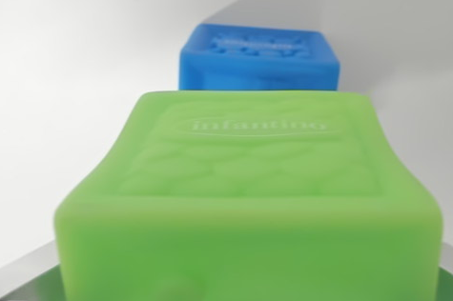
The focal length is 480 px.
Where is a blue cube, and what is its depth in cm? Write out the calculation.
Position in the image: (223, 57)
Opposite edges: (180, 56), (337, 61)
Span in pixels = sqrt((337 - 180)^2 + (61 - 56)^2) = 157 px
Physical span ≈ 5.2 cm
Distance from the camera = focal length * physical span / span in pixels = 480 * 5.2 / 157 = 15.9 cm
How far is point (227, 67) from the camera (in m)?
0.159
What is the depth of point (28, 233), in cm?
23.4
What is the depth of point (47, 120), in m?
0.217
